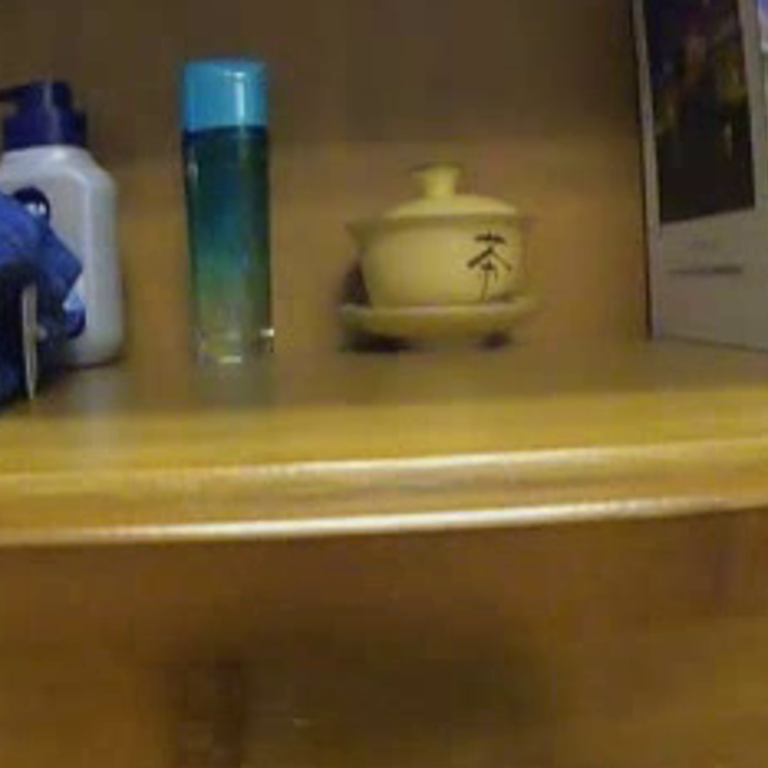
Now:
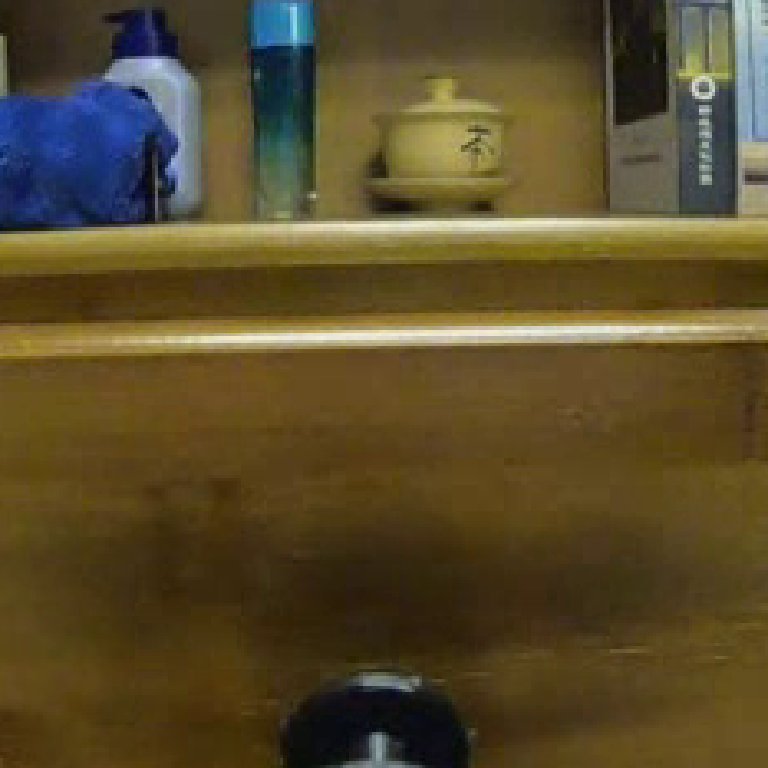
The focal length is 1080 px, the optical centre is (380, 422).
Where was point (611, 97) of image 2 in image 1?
[653, 189]
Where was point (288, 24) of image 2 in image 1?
[231, 99]
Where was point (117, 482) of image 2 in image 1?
moved
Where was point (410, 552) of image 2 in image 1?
moved
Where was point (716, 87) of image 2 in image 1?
out of view
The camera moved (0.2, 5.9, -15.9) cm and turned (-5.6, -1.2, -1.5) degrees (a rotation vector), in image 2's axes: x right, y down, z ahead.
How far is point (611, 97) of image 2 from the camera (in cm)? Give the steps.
In image 1: (653, 189)
Lens distortion: too large to triangulate
Depth by eye ≈ 65.0 cm
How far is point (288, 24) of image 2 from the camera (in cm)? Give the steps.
In image 1: (231, 99)
Lens distortion: too large to triangulate
Depth by eye ≈ 57.7 cm
